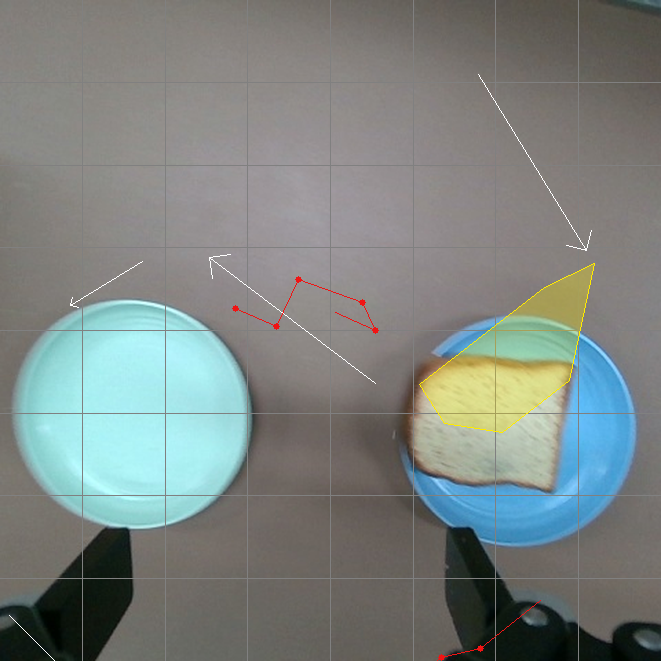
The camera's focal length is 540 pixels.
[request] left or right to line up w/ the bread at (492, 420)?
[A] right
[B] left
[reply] A
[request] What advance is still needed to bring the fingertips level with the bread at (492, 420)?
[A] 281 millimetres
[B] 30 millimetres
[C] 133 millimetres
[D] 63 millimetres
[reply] A
